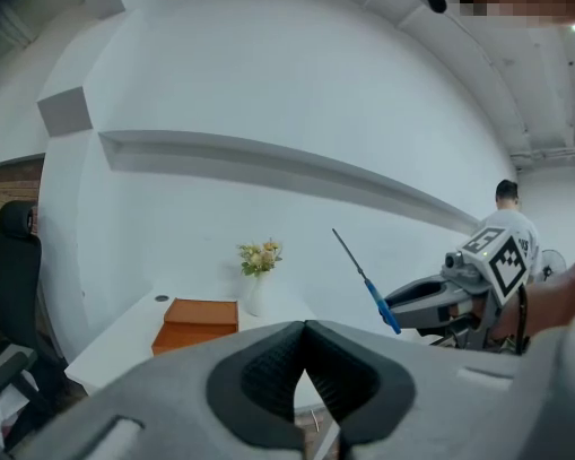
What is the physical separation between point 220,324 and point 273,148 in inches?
28.93

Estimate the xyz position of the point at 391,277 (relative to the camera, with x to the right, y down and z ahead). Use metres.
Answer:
(0.742, 0.338, 1.062)

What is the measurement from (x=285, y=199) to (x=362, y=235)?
20.31 inches

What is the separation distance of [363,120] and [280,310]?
106.5 centimetres

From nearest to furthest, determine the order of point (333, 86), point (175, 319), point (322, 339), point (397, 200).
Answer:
point (322, 339) → point (175, 319) → point (333, 86) → point (397, 200)

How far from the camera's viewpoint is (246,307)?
2.355 feet

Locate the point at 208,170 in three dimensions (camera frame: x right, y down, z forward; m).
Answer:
(-0.385, -0.291, 0.783)

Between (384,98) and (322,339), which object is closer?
(322,339)

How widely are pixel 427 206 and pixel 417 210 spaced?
14.5 centimetres

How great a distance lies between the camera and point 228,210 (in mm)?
816

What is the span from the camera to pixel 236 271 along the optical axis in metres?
0.840

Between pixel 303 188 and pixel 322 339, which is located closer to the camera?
pixel 322 339

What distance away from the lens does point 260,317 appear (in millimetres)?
689

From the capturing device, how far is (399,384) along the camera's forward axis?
3.5 centimetres

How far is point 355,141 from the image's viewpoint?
767 millimetres

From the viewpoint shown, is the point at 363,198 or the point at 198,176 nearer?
the point at 198,176

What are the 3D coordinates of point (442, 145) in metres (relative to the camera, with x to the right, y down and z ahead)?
(1.166, -0.682, 0.943)

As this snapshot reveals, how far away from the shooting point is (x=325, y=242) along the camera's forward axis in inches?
36.72

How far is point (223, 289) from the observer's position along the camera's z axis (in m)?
0.830

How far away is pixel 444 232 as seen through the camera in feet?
3.899

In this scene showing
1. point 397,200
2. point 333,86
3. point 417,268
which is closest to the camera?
point 333,86

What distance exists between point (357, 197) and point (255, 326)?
34.13 inches

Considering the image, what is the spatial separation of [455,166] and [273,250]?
5.235ft
